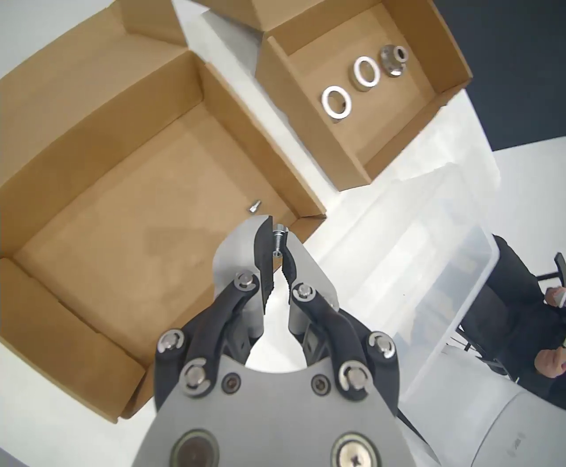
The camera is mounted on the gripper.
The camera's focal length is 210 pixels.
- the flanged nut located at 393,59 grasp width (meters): 0.041
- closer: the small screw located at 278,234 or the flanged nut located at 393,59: small screw
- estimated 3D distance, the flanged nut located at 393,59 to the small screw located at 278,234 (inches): 16.2
